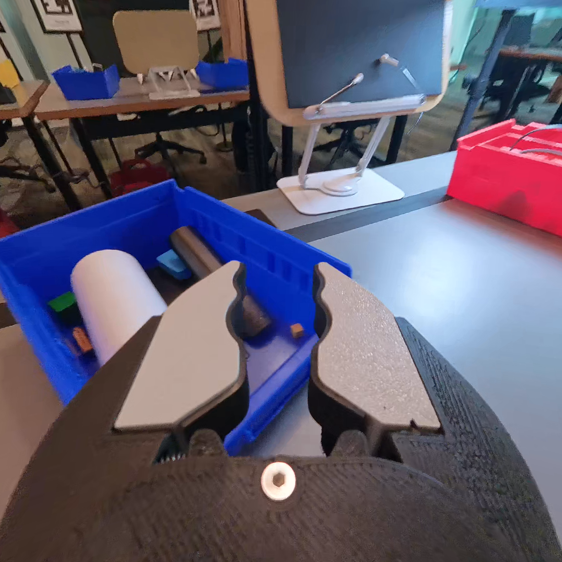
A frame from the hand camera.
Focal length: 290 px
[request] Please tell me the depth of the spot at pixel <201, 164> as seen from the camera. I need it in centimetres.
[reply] Depth: 260.2cm.
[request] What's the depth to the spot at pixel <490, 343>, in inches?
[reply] 12.3in or so.
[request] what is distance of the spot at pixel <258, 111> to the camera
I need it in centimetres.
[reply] It's 126.5cm away.
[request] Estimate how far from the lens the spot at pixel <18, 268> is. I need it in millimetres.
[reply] Maybe 298mm.
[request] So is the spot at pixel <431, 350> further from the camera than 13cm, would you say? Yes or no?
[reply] no
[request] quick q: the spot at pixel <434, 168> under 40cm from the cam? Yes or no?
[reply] no
